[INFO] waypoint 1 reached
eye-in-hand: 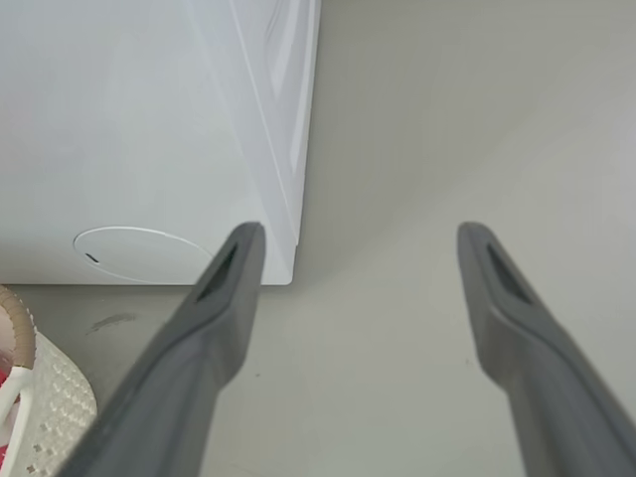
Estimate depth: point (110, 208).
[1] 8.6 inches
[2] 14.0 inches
2
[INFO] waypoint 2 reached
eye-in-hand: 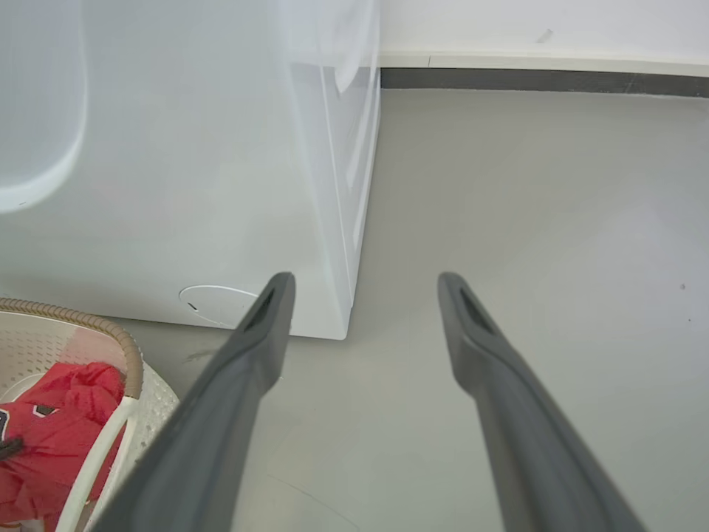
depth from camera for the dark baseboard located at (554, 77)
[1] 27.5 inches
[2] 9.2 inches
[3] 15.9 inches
1
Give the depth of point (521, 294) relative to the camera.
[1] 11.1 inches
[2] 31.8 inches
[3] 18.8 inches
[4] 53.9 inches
3
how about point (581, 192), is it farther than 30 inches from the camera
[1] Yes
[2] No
2
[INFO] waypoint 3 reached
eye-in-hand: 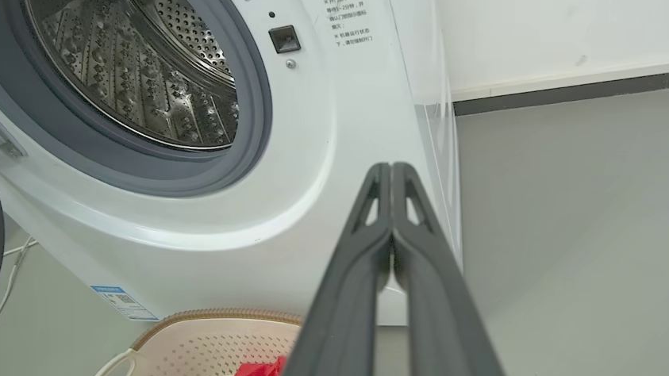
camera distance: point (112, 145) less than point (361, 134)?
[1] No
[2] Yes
1
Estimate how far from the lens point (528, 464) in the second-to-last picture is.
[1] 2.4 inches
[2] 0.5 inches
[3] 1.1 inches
1
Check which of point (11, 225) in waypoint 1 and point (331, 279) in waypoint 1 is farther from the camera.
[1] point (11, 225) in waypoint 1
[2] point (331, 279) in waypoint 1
2
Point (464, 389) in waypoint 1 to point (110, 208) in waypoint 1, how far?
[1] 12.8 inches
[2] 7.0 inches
1
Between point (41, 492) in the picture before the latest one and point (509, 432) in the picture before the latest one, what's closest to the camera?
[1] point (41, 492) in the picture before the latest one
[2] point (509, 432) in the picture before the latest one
2
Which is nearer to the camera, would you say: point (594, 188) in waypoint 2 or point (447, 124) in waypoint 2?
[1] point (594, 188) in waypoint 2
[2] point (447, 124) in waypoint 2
1
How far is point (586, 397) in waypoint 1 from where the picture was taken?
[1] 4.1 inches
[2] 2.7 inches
2
